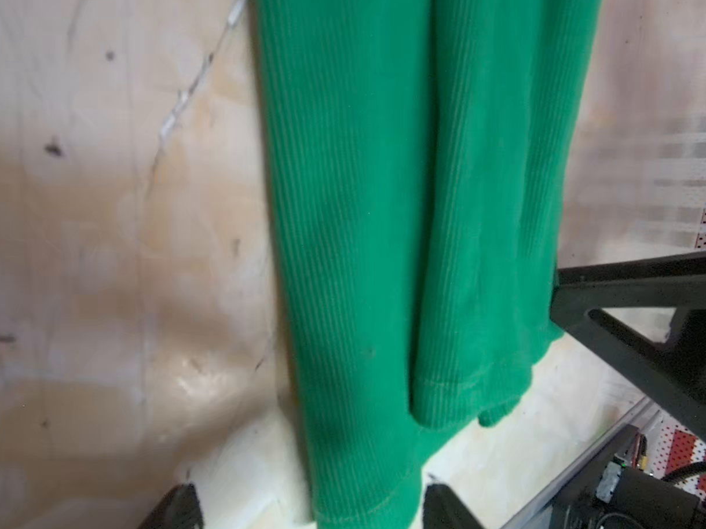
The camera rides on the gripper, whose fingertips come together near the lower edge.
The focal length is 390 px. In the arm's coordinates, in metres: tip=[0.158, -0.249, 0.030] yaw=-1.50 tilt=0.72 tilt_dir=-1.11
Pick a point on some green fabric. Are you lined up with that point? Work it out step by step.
Green fabric: pixel (427, 47)
Where the gripper would land, going straight down: (257, 466)
Offset right in the picture: about 0.051 m
Offset up in the picture: about 0.107 m
Picture right, in the arm's axes = (cos(yaw), sin(yaw)) = (cos(-1.50), sin(-1.50)) = (0.071, -0.997)
Picture up, in the arm's axes = (-sin(yaw), cos(yaw)) = (0.997, 0.071)
Move = offset right * picture right + offset up * picture up = 0.051 * (0.071, -0.997) + 0.107 * (0.997, 0.071) = (0.110, -0.043) m
Goal = tip + move = (0.158, -0.249) + (0.110, -0.043) = (0.268, -0.292) m
Length of the move = sqrt(0.110^2 + (-0.043)^2) = 0.118 m
Lined up (within 0.02 m)? 0.118 >= 0.02, so no
